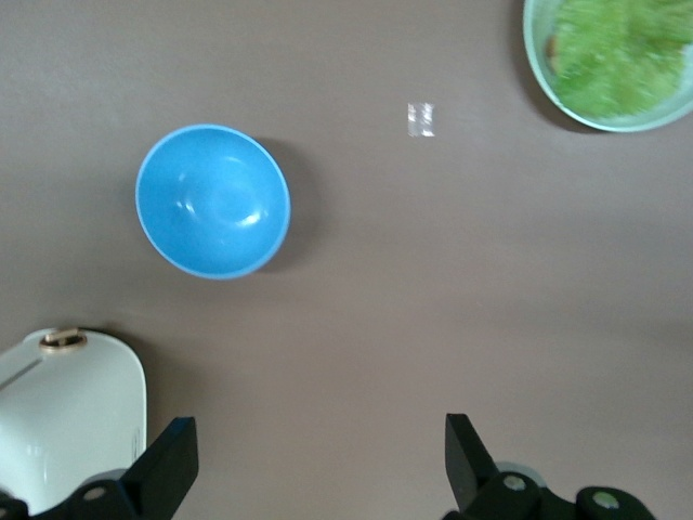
In the photo, the green bowl at pixel (537,16) is found to the right of the gripper.
The side offset from the fingertips to the blue bowl at pixel (212,200) works out to 125mm to the left.
Moving straight along its axis, the tool tip reaches the level of the blue bowl at pixel (212,200) after 258mm.
To be level with the green bowl at pixel (537,16), the gripper must still advance 224mm.
Aiming the end effector at the blue bowl at pixel (212,200) requires, in the camera image, a move up.
